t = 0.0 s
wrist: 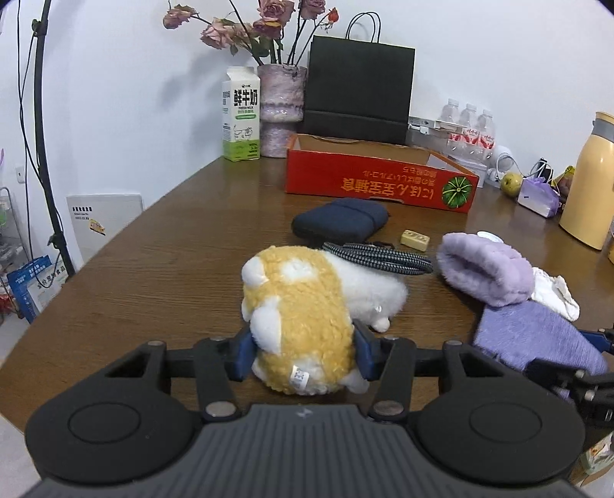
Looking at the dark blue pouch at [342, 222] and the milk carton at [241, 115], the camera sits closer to the dark blue pouch.
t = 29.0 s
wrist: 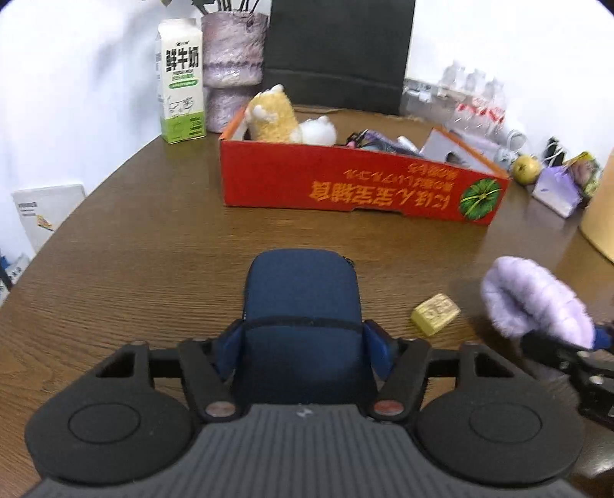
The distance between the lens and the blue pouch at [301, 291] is 15 cm.
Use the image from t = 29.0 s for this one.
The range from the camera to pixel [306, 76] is 43 cm.
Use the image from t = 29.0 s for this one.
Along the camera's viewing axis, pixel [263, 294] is 15 cm out.
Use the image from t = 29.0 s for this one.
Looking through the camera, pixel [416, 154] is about 31 cm away.
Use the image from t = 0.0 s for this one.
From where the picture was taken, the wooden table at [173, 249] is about 28 cm away.
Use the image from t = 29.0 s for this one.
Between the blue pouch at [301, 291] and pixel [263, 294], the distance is 2 cm.
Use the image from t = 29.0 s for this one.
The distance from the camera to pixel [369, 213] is 30 cm.
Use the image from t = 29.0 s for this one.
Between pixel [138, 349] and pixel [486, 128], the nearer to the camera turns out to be pixel [138, 349].
